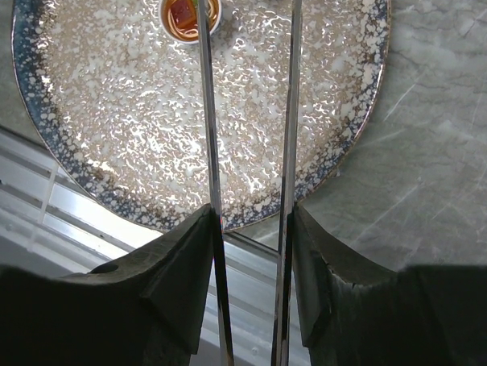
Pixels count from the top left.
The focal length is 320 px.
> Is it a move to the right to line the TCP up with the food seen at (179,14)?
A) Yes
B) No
B
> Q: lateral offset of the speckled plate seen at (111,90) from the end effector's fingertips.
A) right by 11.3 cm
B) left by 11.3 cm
B
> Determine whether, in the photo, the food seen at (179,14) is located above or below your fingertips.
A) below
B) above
B
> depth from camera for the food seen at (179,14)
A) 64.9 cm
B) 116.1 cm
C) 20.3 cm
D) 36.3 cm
C
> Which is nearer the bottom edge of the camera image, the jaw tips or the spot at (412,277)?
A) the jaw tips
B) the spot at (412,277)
B
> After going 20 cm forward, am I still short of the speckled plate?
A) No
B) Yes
A
